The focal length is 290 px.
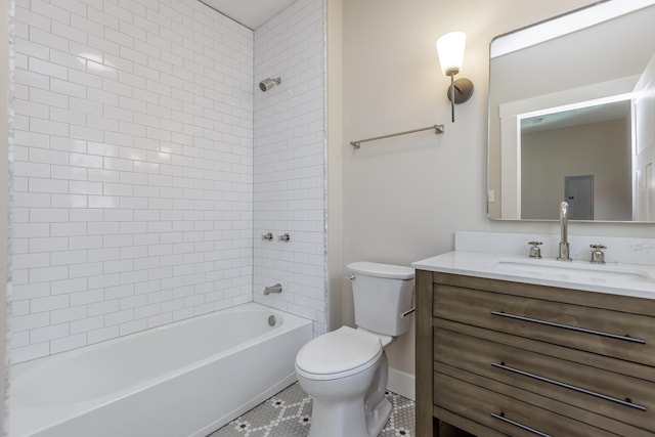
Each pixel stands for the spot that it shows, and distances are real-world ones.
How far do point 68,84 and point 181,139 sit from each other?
66cm

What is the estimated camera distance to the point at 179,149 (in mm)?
2143

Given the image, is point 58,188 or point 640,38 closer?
point 640,38

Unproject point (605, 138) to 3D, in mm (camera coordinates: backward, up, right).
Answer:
(-1297, 351, 1223)

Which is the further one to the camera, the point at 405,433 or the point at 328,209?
the point at 328,209

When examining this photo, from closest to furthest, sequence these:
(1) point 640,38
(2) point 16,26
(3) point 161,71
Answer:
(1) point 640,38
(2) point 16,26
(3) point 161,71

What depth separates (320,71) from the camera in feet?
6.95

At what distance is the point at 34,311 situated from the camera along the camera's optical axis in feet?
5.12

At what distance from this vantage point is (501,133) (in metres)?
1.54

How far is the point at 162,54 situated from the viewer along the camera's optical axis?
80.4 inches

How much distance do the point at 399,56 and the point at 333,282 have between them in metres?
1.59

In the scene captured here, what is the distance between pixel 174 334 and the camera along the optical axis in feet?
6.75

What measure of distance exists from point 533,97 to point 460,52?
1.41 ft

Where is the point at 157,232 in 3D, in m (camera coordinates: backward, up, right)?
(-2.03, -0.10, -1.18)

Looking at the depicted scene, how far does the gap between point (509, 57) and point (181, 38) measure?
215 centimetres

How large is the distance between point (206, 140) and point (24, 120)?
1.00 meters

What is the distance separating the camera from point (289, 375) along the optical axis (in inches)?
79.6

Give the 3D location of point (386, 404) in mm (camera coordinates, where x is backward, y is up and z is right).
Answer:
(-1745, -1104, 349)

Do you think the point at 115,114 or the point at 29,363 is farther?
the point at 115,114

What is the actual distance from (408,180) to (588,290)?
1088mm

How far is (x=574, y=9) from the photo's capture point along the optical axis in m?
1.34

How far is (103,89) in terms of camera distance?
1784mm

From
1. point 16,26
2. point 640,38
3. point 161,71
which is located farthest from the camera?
point 161,71
